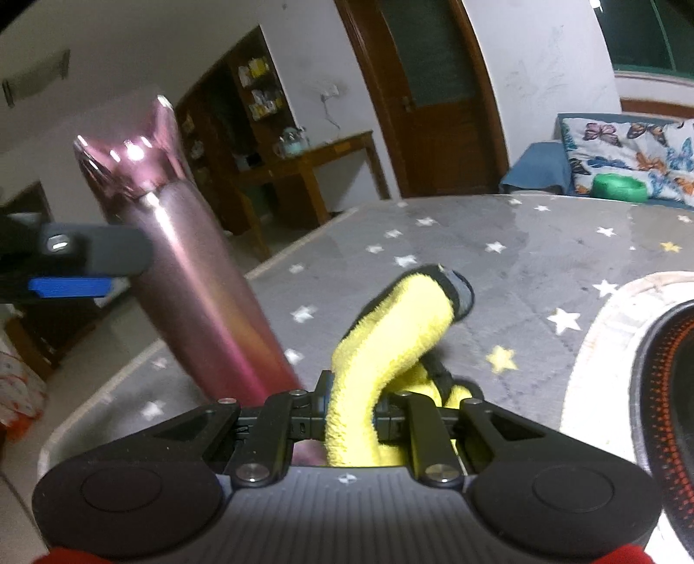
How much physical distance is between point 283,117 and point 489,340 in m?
3.11

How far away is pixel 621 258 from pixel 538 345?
0.554ft

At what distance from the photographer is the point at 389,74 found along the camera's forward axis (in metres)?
1.92

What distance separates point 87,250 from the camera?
0.10m

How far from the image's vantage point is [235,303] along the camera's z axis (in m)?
0.18

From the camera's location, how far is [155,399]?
0.937ft

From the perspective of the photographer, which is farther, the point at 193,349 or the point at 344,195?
the point at 344,195

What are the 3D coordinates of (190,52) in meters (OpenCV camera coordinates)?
(-1.804, -2.830, 2.526)

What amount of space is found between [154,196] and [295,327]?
0.20 m

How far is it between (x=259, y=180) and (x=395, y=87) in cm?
121.0

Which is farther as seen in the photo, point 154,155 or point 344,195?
point 344,195

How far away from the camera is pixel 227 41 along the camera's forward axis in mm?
2268

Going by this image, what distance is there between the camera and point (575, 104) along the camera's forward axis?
1225 mm

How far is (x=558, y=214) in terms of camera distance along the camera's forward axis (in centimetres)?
35.3

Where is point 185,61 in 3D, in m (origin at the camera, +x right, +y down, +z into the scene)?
(-1.913, -2.815, 2.655)

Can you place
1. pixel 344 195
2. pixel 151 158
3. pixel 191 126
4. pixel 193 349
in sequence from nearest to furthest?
pixel 151 158
pixel 193 349
pixel 344 195
pixel 191 126

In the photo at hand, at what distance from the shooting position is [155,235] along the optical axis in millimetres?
148

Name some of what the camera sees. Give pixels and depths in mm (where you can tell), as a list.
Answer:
- bottle (203, 300): 168 mm
- white mat (604, 376): 155 mm
- yellow cloth (390, 339)
